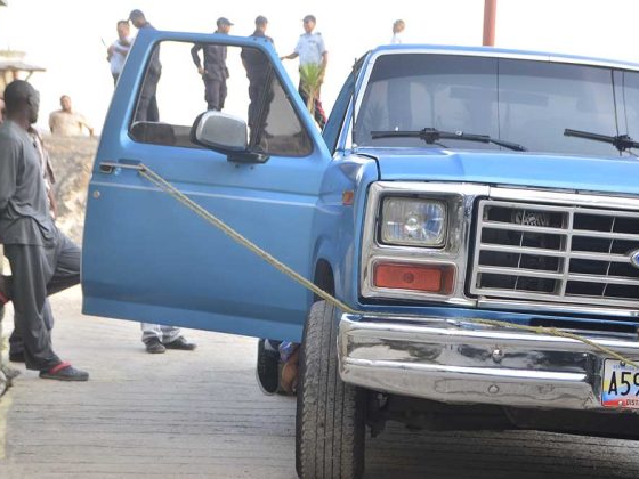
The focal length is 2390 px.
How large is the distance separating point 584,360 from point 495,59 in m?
3.38

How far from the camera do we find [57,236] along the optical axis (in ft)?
47.7

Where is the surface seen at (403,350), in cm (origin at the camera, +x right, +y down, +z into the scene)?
(28, 37, 794)

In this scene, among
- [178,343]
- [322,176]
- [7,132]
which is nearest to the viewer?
[322,176]

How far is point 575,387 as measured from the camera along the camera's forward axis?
7928 millimetres

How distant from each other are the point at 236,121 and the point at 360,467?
2321 mm

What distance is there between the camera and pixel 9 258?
14.0 m

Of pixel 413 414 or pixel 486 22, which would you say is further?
pixel 486 22

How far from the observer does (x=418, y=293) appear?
8.30 meters

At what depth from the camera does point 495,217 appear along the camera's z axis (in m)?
8.26

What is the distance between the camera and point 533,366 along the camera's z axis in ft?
26.1

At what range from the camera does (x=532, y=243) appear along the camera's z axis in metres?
8.36

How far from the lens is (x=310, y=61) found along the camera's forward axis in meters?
30.1

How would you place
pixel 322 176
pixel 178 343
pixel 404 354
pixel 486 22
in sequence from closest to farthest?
1. pixel 404 354
2. pixel 322 176
3. pixel 178 343
4. pixel 486 22

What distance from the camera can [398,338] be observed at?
7931 millimetres

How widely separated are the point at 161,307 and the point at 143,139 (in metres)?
0.86

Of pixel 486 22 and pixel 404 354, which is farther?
pixel 486 22

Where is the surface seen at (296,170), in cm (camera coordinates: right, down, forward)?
(-11, -33, 1143)

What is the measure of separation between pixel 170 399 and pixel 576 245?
5.49 metres

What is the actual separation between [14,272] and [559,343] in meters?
6.61

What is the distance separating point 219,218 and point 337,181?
158 cm

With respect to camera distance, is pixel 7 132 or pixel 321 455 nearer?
pixel 321 455

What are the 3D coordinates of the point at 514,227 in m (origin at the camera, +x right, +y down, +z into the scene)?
(0.67, -0.04, 8.17)
